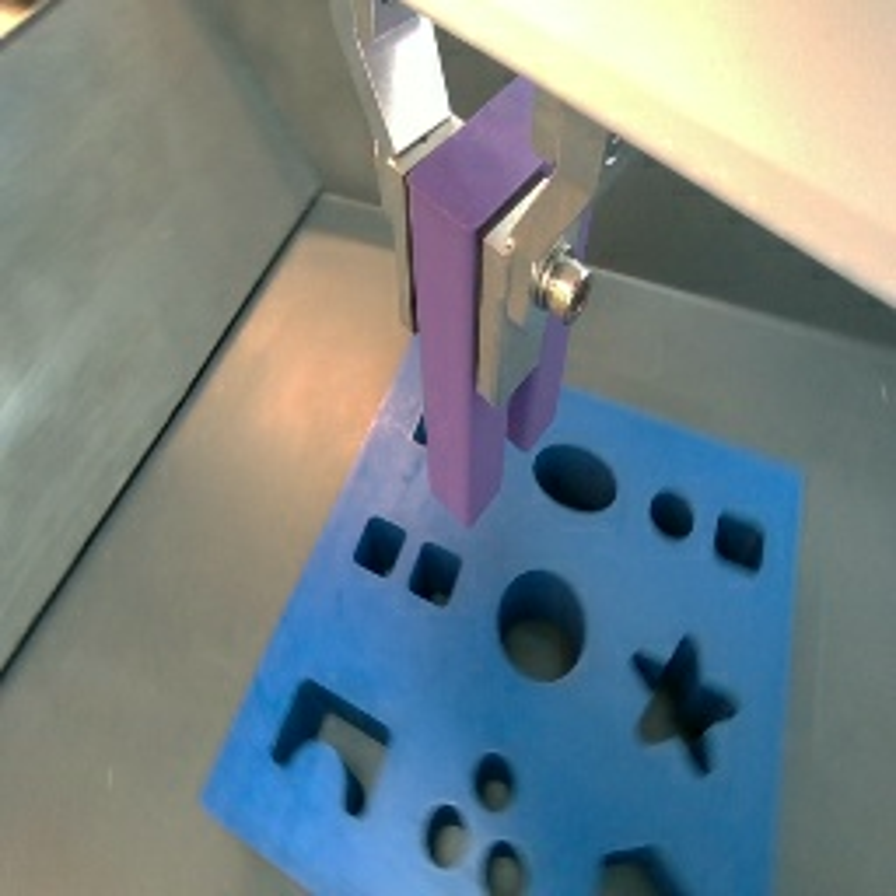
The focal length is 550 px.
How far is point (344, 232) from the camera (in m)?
0.48
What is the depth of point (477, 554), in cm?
28.1
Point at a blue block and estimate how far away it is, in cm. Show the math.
Position in the image: (579, 687)
Edges: (284, 618), (787, 655)
Size in pixels = √((787 − 284)² + (655 − 618)²) = 504 px
Real size ≈ 23.7 cm
Distance from the camera = focal length × real size / size in pixels = 550 × 23.7 / 504 = 25.9 cm
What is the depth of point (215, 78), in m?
0.46
